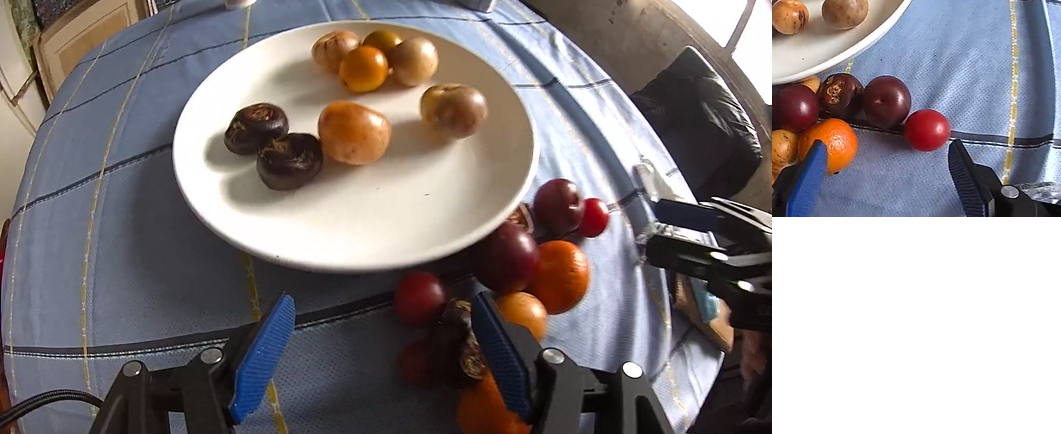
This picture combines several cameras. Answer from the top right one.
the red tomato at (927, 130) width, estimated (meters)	0.033
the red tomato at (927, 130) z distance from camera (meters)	0.164
